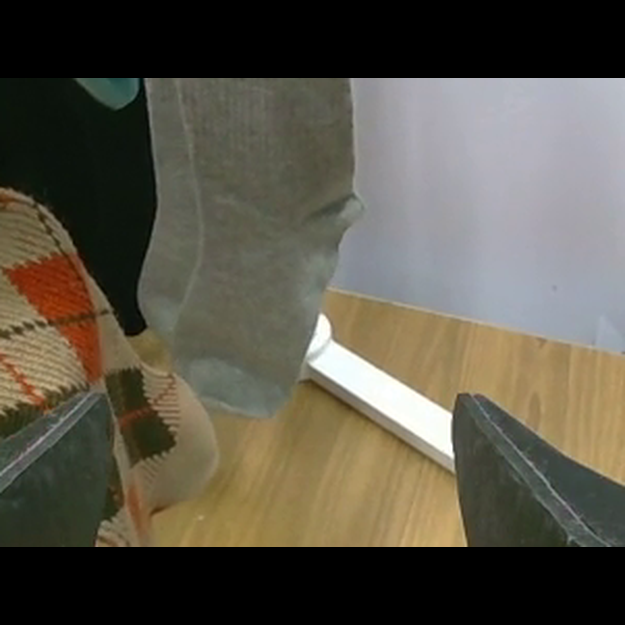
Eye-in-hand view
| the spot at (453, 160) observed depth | 25.1 inches. |
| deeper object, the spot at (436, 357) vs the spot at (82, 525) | The spot at (436, 357). |
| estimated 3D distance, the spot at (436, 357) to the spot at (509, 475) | 21.0 inches. |
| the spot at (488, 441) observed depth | 4.8 inches. |
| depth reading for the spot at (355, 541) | 20.7 inches. |
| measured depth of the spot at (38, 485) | 4.4 inches. |
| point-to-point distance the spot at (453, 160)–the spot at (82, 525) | 21.6 inches. |
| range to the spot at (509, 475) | 4.3 inches. |
